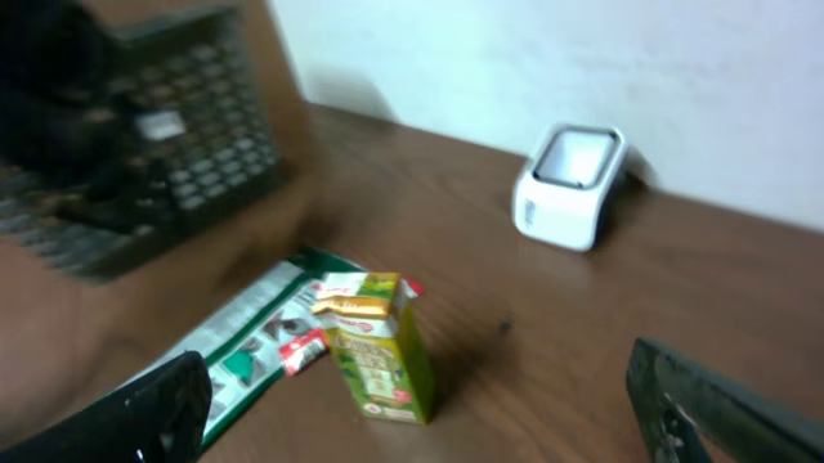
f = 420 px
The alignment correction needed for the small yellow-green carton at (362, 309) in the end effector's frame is 2.9 cm to the left and 8.0 cm down.
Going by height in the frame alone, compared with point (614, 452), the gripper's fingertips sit higher.
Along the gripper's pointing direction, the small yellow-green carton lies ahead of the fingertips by 14.1 cm.
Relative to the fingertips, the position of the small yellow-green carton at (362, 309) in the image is higher.
